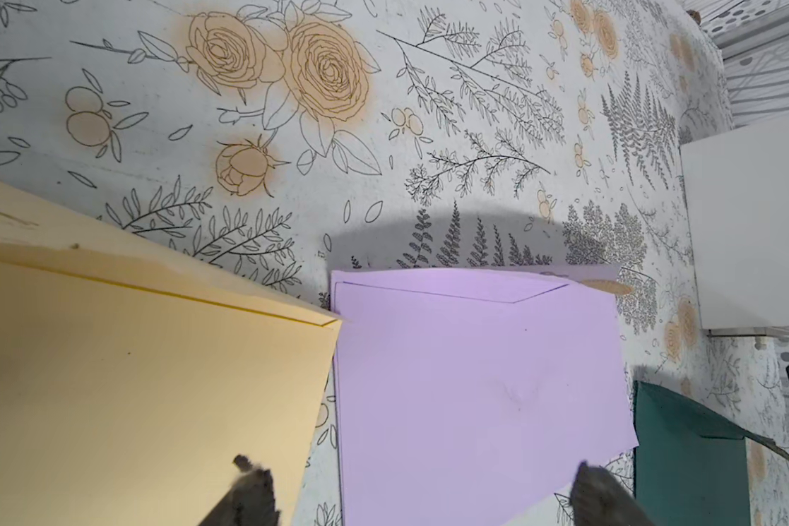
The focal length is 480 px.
<question>How should I move, left or right, to get my gripper in line with the paper at (476, 366)?</question>
<answer>I'm going with right.</answer>
<question>In 3D, how far are the fingertips from the green envelope at (693, 451)?</question>
<answer>36.6 cm in a straight line.</answer>
<question>How far in front of the end effector tip, along its axis, is the paper at (476, 366)?</question>
<answer>It's 10.9 cm.</answer>
